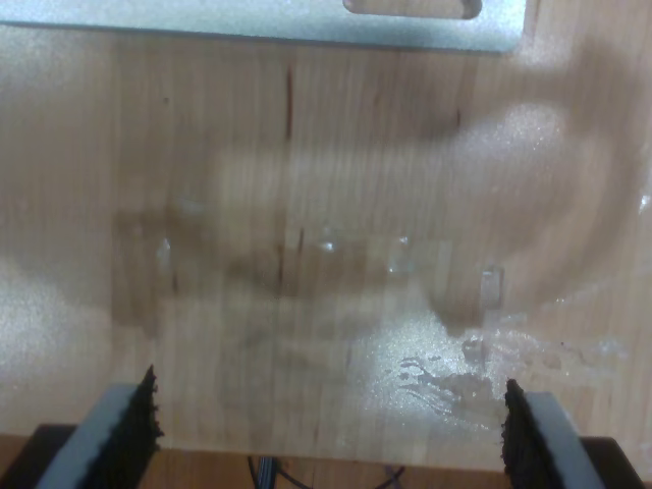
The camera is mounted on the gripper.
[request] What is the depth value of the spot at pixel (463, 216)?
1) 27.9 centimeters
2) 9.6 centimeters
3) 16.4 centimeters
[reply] 3
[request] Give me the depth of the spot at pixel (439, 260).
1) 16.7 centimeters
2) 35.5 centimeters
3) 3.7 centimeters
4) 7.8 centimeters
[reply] 1
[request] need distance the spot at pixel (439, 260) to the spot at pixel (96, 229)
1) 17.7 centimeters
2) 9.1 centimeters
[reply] 2
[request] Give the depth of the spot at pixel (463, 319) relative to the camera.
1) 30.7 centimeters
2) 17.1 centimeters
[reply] 2
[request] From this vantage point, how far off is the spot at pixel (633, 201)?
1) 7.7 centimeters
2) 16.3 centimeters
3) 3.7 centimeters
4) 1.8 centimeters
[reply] 2
